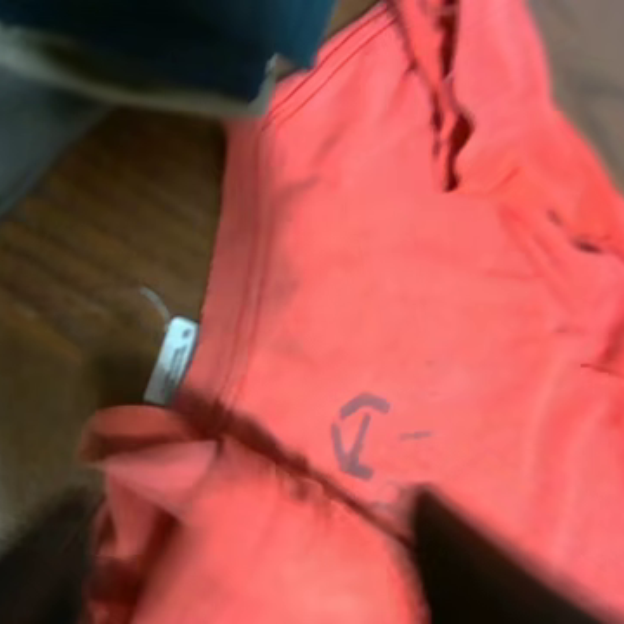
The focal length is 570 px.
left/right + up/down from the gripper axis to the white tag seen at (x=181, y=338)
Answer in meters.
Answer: It's 0.026 meters left and 0.030 meters down in the gripper's frame.
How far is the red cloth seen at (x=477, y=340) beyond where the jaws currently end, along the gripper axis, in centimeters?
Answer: Roughly 16.1 centimeters.
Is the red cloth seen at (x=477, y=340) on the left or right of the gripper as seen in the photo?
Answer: Hmm, right.
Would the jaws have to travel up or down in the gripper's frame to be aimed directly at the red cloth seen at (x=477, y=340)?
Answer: You'd move down.
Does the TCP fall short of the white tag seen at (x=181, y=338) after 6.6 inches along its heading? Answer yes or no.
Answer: no
